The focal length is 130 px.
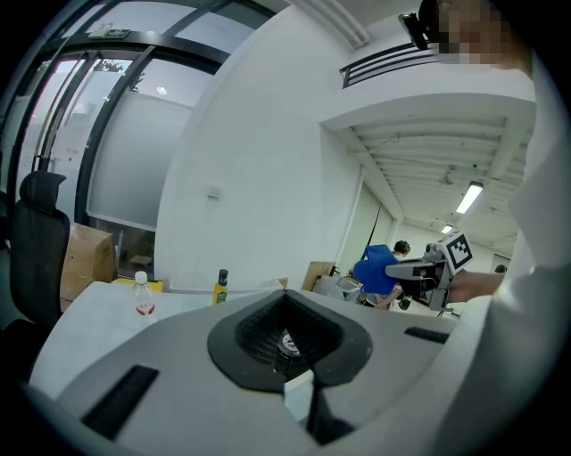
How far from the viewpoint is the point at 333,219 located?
1844 mm

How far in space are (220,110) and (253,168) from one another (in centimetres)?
55.6

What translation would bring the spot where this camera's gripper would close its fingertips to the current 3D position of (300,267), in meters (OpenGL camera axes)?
(0.211, -0.491, -1.556)

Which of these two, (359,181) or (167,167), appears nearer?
(167,167)

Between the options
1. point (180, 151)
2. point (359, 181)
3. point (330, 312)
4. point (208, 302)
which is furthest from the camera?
point (359, 181)

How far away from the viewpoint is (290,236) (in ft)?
4.764

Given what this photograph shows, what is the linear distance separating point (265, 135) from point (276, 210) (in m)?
0.698

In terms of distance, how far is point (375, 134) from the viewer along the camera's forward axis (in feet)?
4.715

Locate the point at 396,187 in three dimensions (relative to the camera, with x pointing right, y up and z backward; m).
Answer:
(2.745, 0.922, -2.613)

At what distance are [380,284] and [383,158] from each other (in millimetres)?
2565

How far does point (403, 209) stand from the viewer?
369.6 cm

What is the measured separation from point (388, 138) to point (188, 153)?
2.337 meters

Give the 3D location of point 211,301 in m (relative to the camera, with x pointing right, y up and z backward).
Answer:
(-0.328, -0.348, -0.519)

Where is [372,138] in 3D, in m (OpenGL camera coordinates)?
(1.310, 1.280, -1.546)

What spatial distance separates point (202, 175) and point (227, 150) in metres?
0.270

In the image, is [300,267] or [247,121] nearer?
[247,121]

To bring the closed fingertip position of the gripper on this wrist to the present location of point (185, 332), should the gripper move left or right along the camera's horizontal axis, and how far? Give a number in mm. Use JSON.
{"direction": "left", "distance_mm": 55}

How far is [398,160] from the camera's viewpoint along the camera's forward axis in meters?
1.681

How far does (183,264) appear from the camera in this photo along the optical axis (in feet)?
2.997

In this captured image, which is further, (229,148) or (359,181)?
(359,181)

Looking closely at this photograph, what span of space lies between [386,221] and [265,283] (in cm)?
450.5

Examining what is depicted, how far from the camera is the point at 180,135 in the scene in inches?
27.68

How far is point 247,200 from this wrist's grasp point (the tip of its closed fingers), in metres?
1.079

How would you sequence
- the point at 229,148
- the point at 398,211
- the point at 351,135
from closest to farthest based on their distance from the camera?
1. the point at 229,148
2. the point at 351,135
3. the point at 398,211

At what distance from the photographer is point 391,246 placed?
4.204 m

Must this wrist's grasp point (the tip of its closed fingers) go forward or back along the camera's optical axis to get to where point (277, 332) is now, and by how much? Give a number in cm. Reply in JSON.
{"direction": "back", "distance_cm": 2.3}

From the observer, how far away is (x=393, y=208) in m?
3.472
